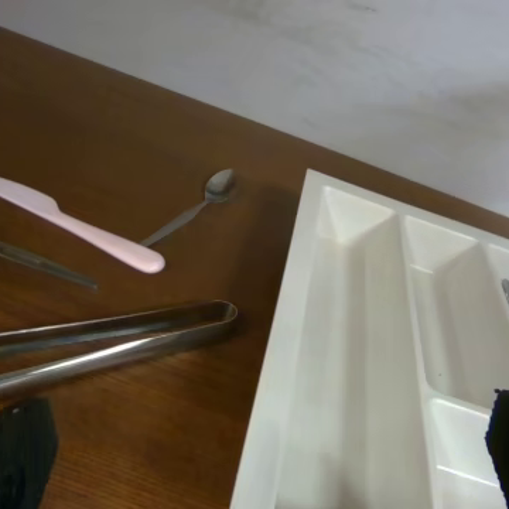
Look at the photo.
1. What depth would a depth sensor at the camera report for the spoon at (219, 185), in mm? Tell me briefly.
The spoon at (219, 185) sits about 455 mm away.
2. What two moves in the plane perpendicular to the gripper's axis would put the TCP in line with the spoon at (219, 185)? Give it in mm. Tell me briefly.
It's 56 mm left and 66 mm down.
